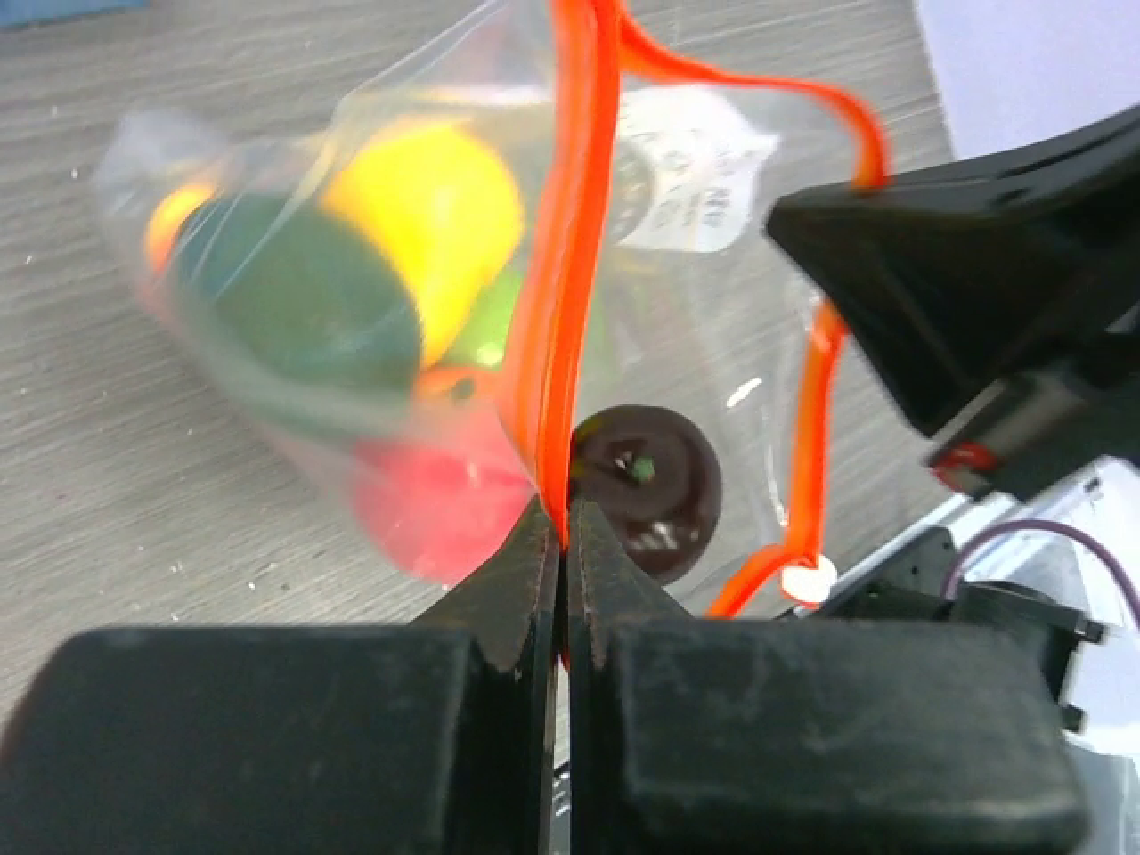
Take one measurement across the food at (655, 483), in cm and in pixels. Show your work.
True size ≈ 6.3 cm
Opposite edges: (591, 417), (710, 540)
Apparent size = sqrt((710 - 591)^2 + (540 - 417)^2) = 171 px
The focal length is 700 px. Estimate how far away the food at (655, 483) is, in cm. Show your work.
Distance from the camera = focal length * true size / apparent size = 700 * 6.3 / 171 = 25.8 cm
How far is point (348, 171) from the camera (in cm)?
34.9
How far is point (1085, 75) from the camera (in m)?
0.510
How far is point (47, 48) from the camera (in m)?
0.300
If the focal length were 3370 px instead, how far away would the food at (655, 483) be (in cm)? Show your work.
Distance from the camera = focal length * true size / apparent size = 3370 * 6.3 / 171 = 124.2 cm
